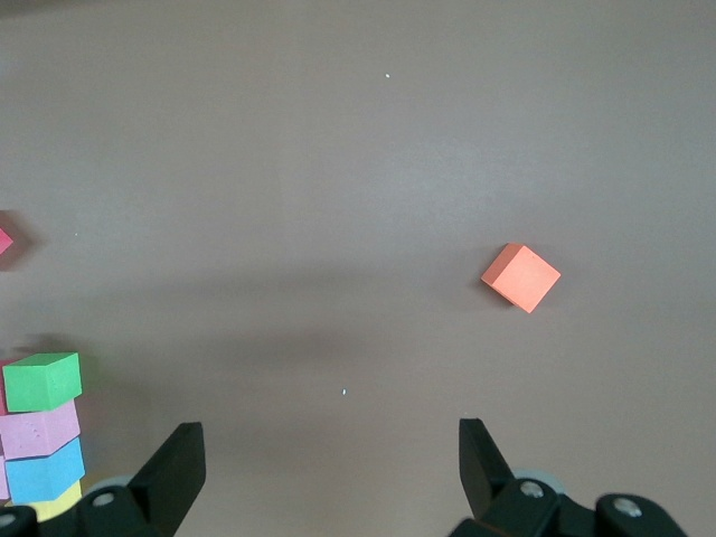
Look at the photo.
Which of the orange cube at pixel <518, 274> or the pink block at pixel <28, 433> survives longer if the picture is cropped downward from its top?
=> the pink block
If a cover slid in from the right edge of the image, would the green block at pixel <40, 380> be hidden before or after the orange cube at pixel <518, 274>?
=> after
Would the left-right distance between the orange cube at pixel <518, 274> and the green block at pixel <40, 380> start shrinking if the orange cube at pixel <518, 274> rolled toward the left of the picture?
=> yes
